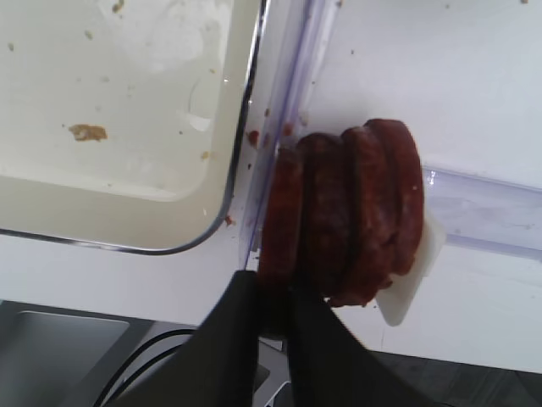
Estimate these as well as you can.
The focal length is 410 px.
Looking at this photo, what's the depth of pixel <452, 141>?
17.3 centimetres
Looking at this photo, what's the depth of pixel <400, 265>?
12.5 centimetres
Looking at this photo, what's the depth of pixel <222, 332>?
8.4 centimetres
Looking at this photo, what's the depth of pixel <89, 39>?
14.7 centimetres
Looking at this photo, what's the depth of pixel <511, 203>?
18.8 centimetres
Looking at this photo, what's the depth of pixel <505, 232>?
19.6 centimetres
